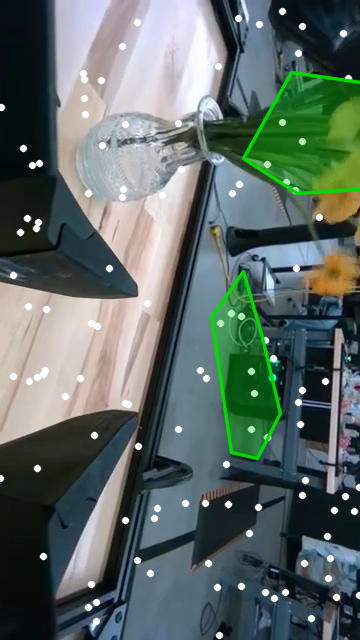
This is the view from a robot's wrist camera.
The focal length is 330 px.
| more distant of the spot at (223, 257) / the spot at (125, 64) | The spot at (223, 257) |
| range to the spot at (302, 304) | 3.7m |
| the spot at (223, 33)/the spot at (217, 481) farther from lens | The spot at (217, 481) |
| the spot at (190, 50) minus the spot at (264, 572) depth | -2.6m |
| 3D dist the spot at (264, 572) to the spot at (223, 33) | 4.0m |
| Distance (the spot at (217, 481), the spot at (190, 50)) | 2.9m |
